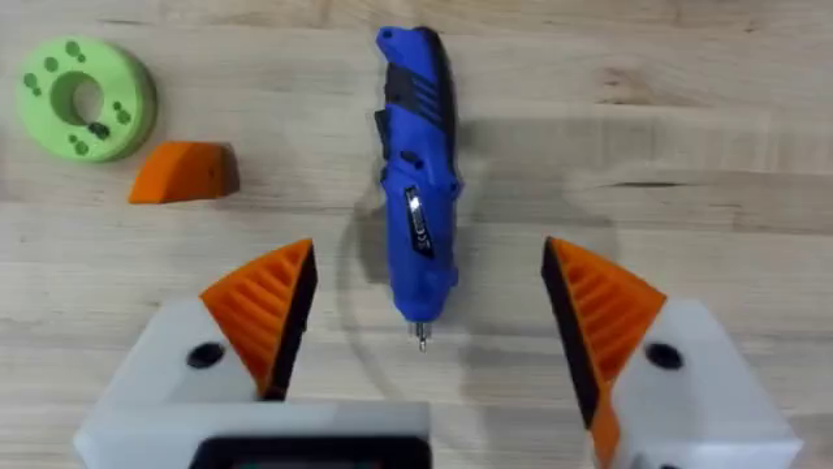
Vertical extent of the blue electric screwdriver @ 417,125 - 4.4 centimetres
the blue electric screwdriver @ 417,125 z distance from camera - 31.6 centimetres
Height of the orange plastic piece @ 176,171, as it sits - 8.6 centimetres
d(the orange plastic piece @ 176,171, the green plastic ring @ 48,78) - 14.0 centimetres
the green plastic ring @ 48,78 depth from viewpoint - 33.4 centimetres
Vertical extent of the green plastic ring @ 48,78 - 2.1 centimetres
